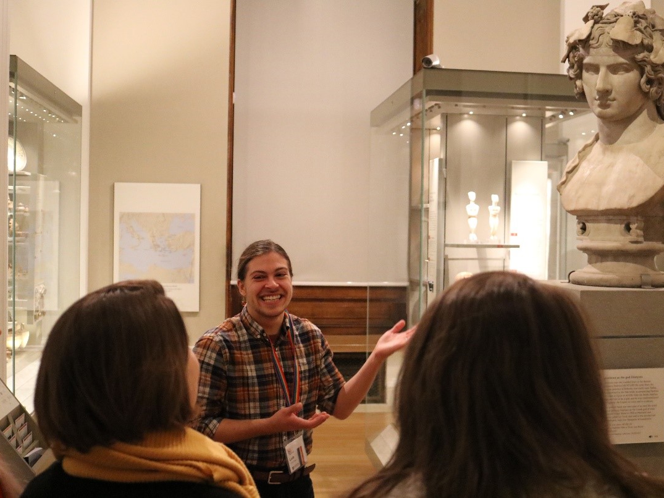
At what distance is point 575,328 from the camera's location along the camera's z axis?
1.12 metres

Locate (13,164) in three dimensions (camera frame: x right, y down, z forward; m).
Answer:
(-1.78, -0.47, 3.97)

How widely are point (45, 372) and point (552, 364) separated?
0.92 meters

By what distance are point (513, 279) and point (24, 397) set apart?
4.04 metres

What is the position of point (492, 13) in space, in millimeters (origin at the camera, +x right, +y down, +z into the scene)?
(1451, -2123, 6337)

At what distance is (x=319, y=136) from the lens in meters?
7.63

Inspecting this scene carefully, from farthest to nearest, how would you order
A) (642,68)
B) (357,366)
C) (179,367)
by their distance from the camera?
(357,366) > (642,68) > (179,367)

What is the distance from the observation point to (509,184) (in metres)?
4.59

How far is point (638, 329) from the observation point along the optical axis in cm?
295

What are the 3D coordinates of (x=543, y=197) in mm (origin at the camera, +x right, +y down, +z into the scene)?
(1414, -345, 4689)

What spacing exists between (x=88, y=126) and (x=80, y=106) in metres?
0.26

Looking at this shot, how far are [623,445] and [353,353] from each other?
4507 mm

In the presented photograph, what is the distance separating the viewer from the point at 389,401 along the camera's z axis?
16.4 feet

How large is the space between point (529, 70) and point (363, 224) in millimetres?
2402

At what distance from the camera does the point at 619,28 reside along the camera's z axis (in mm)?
2908

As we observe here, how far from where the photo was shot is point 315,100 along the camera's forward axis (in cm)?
761

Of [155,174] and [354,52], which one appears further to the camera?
[354,52]

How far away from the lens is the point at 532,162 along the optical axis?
4.62 meters

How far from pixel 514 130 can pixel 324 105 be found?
3391mm

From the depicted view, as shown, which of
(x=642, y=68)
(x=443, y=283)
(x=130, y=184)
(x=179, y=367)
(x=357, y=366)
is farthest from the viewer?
(x=357, y=366)

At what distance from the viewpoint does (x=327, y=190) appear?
7.65 m

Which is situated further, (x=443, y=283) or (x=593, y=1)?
(x=593, y=1)

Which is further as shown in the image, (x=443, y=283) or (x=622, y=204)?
(x=443, y=283)
